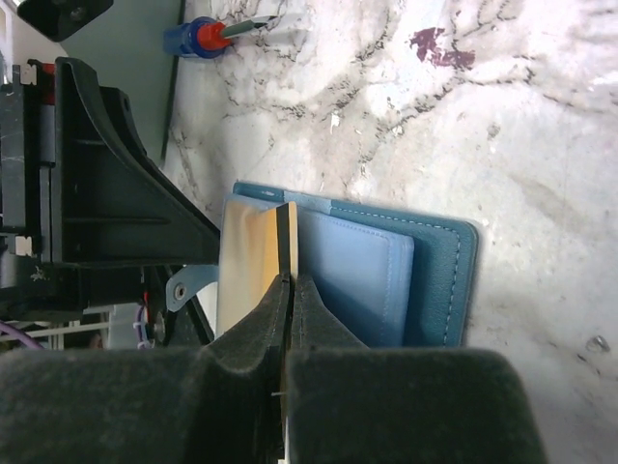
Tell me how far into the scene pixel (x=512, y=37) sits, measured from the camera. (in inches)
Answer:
around 3.6 inches
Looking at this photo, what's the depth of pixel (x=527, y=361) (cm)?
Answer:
around 9.0 centimetres
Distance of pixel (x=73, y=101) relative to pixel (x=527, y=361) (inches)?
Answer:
around 8.3 inches
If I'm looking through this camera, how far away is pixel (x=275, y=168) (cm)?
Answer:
around 19.1 centimetres
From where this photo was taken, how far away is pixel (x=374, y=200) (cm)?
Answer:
around 13.3 centimetres
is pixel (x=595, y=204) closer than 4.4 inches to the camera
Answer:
yep
